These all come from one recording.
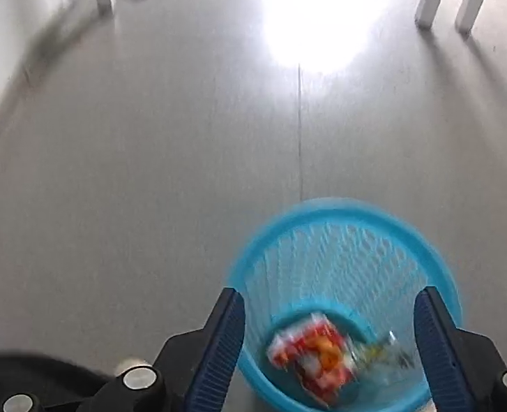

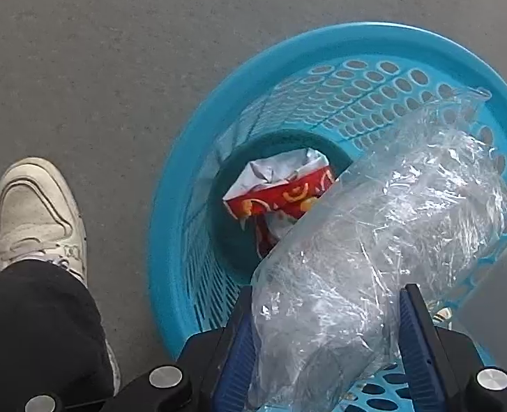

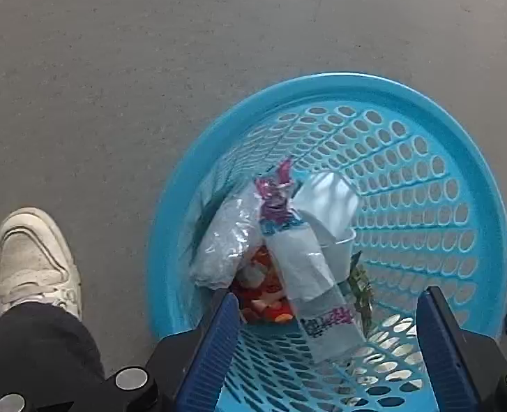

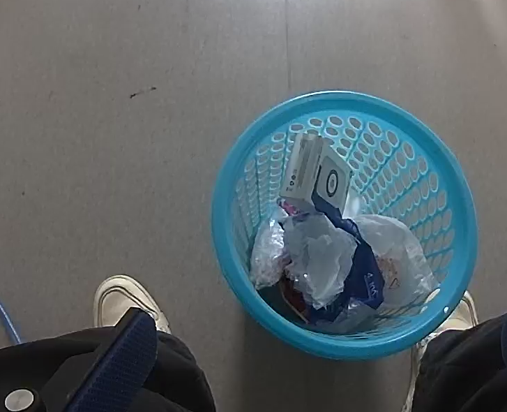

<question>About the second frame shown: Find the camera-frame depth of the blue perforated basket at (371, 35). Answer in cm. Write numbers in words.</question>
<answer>Twenty-two centimetres</answer>
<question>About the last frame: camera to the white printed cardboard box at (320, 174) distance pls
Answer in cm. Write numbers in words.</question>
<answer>Forty-seven centimetres</answer>
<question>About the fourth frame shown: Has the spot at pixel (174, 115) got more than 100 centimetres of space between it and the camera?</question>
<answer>No</answer>
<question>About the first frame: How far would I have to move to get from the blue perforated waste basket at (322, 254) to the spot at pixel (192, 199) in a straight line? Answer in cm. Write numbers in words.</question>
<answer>Thirty-three centimetres</answer>
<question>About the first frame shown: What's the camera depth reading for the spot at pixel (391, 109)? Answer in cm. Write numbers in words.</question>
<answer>Ninety-nine centimetres</answer>
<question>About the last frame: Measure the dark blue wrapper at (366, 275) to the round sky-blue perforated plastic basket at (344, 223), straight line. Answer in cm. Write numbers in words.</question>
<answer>Seven centimetres</answer>
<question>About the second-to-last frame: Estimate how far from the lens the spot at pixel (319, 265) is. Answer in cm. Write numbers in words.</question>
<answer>Forty-one centimetres</answer>
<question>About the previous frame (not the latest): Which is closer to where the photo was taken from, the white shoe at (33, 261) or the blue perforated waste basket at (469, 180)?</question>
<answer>The blue perforated waste basket</answer>
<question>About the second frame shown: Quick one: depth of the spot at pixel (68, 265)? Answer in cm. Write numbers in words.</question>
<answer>Thirty-eight centimetres</answer>
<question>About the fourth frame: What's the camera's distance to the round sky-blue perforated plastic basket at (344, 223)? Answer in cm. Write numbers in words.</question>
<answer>Forty-nine centimetres</answer>
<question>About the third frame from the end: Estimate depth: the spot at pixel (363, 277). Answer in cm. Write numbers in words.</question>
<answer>Eleven centimetres</answer>
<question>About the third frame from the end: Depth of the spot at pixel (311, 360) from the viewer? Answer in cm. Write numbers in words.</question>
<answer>Ten centimetres</answer>
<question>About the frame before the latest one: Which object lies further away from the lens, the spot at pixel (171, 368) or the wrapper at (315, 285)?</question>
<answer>The wrapper at (315, 285)</answer>
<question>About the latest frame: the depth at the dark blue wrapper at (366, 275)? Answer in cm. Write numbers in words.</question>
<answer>Forty-six centimetres</answer>
